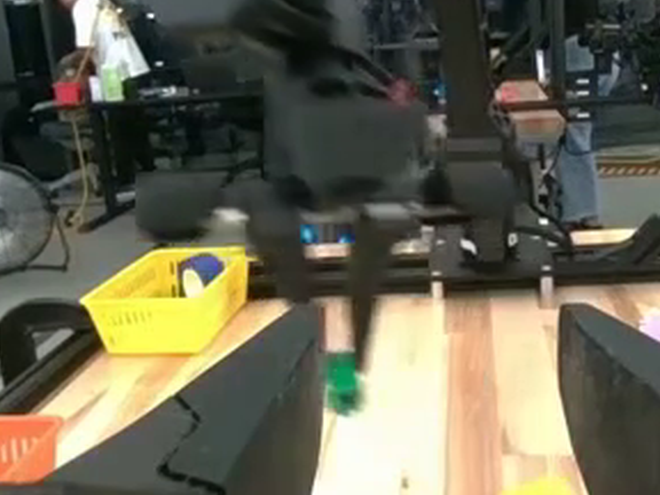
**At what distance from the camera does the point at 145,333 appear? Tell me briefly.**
The camera is 66.9 centimetres from the point at 145,333.

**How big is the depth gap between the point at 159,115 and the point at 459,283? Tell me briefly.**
381.7 centimetres behind.

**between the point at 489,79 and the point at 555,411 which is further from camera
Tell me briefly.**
The point at 489,79, it's more distant.

